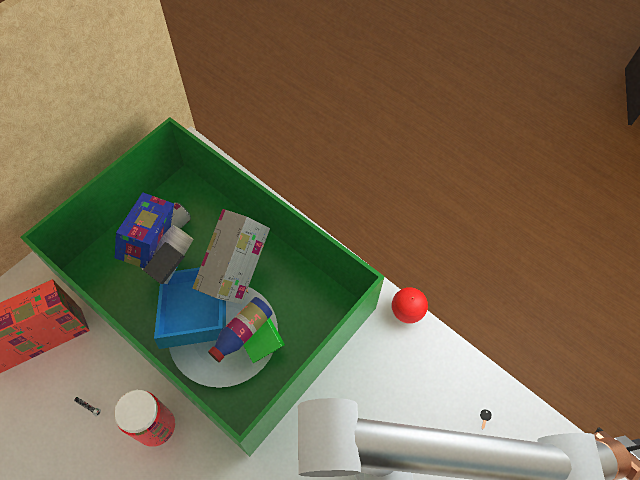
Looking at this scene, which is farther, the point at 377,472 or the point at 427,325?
the point at 427,325

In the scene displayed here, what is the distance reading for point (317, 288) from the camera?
127.1 cm

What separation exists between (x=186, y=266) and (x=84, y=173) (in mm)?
308

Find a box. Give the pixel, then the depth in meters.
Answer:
[143,230], 1.119 meters

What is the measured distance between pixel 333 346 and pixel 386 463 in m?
0.35

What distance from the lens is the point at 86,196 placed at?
120.5 centimetres

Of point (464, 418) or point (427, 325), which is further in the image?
point (427, 325)

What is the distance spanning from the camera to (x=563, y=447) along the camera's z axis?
34.06 inches

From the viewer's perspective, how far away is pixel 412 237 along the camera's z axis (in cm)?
205.0

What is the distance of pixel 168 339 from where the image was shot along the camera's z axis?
111.6 centimetres

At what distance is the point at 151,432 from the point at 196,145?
0.60m

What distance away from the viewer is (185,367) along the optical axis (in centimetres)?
116.5

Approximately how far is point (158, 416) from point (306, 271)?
447 millimetres

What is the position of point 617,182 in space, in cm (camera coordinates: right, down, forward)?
(112.5, -21.7, 217.2)

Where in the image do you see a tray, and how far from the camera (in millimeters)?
(187, 312), 1191 millimeters

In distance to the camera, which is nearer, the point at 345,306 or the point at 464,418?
the point at 464,418

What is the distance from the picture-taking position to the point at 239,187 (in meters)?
1.27

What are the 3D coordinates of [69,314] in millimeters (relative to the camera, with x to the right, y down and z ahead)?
(-492, 146, 1128)

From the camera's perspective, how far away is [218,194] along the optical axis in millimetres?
1382
